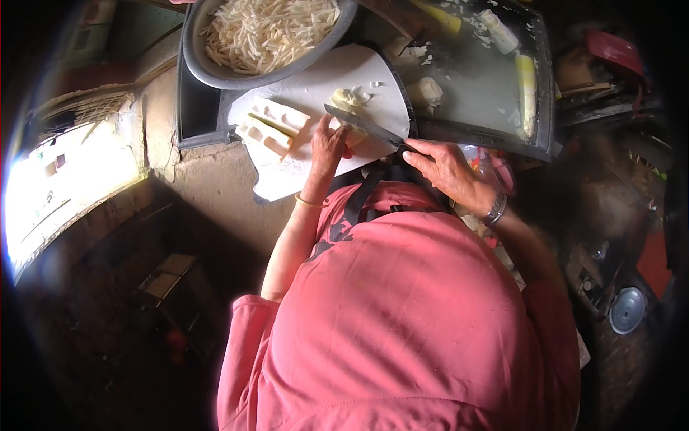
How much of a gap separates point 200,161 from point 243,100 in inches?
46.60

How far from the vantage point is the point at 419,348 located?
5.15 inches

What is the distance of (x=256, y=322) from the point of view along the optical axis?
0.23m

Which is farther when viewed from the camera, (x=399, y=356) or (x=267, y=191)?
(x=267, y=191)

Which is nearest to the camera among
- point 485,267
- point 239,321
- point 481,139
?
point 485,267

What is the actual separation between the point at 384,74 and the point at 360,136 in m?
0.16

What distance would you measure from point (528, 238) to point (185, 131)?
31.60 inches

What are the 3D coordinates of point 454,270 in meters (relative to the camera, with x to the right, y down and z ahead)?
(0.089, 0.043, 0.166)

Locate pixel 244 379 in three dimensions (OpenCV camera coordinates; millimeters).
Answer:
(-109, 169, 166)

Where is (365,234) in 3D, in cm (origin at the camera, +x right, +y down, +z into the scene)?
(2.0, 1.9, 26.1)

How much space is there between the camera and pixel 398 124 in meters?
0.43

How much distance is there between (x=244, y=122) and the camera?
1.391 ft

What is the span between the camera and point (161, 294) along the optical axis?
43.81 inches

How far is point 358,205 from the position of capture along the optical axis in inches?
12.40

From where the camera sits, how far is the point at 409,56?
1.334 ft

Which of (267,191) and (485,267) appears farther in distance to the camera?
(267,191)

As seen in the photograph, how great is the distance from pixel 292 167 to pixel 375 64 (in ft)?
0.98

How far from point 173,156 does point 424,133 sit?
1765 millimetres

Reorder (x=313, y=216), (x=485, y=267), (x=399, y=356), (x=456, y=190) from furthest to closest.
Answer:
(x=313, y=216)
(x=456, y=190)
(x=485, y=267)
(x=399, y=356)

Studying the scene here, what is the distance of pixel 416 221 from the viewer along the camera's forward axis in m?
0.24

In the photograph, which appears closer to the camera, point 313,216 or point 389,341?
point 389,341

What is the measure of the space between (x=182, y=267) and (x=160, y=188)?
0.73m

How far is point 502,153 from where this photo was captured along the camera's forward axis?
2.923 feet
